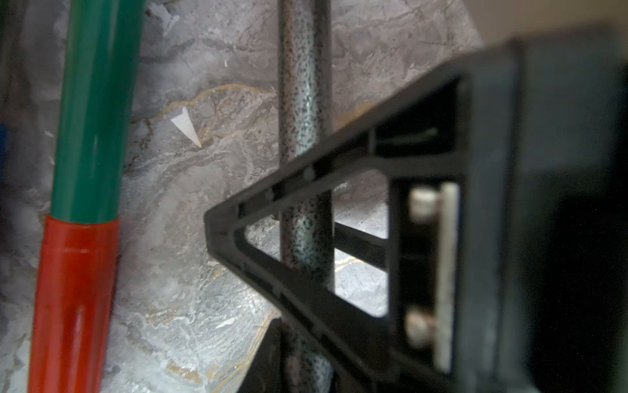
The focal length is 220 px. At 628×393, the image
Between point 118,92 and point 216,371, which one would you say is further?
point 216,371

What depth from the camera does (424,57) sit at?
0.141 metres

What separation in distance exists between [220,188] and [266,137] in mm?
38

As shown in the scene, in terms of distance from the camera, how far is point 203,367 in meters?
0.139

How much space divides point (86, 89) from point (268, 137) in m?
0.077

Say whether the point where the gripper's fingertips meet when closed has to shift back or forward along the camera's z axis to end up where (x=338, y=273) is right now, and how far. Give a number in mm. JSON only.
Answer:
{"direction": "forward", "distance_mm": 55}

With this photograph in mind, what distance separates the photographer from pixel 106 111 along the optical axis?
0.092 m

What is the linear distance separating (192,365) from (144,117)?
0.139m

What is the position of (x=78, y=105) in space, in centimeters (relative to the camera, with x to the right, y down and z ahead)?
(-9.3, -3.6, 8.9)

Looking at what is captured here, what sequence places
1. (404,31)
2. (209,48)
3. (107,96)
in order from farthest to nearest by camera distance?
(404,31), (209,48), (107,96)

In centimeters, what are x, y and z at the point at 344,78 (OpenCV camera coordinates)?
(2.2, -6.9, 13.1)

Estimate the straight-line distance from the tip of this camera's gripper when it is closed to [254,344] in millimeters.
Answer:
71

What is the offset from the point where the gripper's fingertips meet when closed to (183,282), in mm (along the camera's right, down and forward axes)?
(-73, -6, 33)

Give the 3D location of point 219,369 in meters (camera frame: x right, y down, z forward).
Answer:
(-0.057, 0.101, 0.141)

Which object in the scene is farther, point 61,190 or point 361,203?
point 361,203

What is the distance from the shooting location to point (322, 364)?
70 millimetres

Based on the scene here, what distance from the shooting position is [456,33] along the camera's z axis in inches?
5.62

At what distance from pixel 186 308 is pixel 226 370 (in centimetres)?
4.8

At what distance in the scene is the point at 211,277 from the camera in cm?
13.1

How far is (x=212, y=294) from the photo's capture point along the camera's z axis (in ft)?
0.437

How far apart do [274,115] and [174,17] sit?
63 mm

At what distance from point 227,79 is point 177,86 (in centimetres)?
2.5

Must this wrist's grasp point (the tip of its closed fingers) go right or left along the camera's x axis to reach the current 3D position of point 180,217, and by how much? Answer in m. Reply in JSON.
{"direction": "left", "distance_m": 0.071}

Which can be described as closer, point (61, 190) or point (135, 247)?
point (61, 190)

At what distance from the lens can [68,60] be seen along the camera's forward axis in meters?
0.087

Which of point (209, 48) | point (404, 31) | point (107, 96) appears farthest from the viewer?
point (404, 31)

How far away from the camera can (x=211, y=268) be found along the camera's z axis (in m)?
0.131
